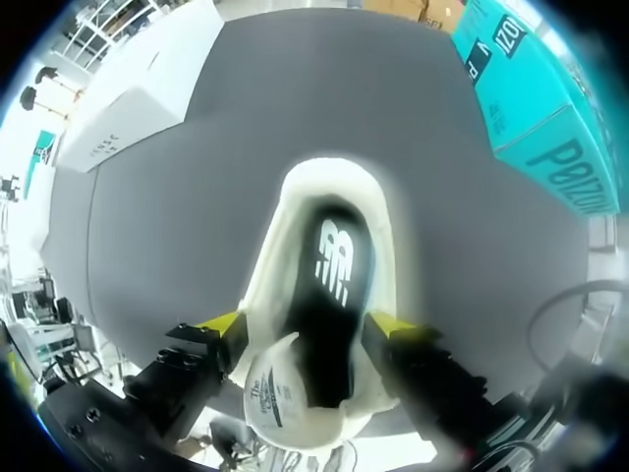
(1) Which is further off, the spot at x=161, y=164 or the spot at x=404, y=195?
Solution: the spot at x=161, y=164
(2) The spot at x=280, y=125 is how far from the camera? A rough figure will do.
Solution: 20 centimeters from the camera.
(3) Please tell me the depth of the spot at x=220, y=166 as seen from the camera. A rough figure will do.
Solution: Close to 21 centimeters.
